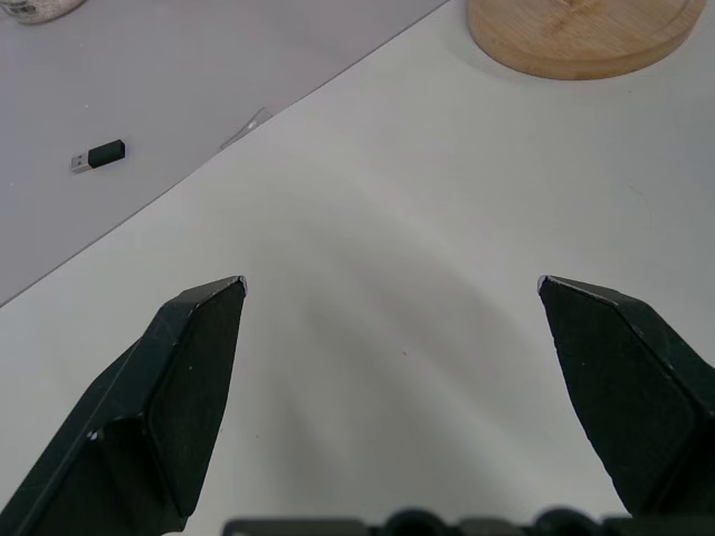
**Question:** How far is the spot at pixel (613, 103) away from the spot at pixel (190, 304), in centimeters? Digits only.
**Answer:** 24.0

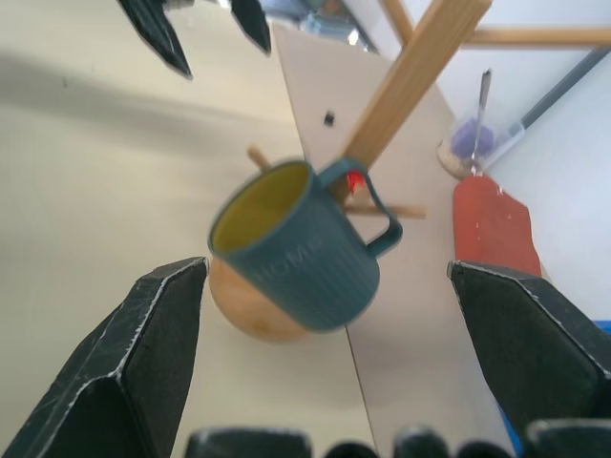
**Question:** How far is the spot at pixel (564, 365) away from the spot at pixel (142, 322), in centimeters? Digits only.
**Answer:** 7.2

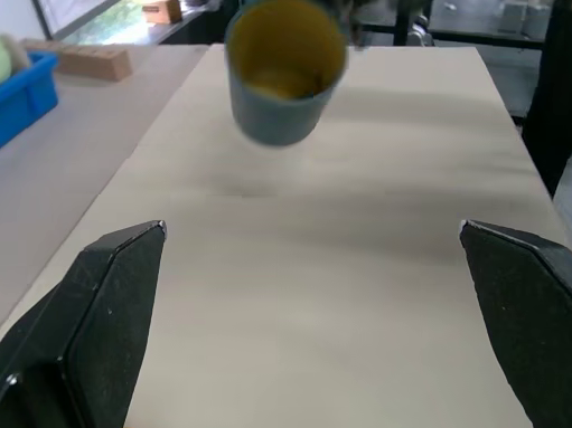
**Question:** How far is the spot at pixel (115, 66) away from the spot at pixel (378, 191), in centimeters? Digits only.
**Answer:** 43.1

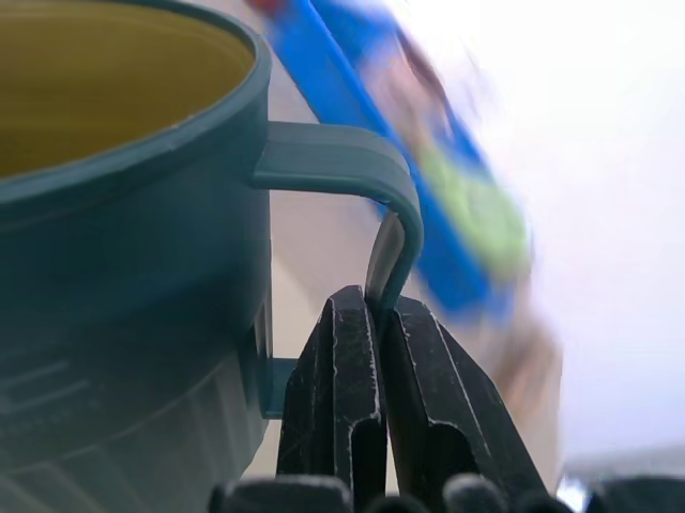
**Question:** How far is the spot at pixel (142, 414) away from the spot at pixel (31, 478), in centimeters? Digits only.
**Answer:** 2.3

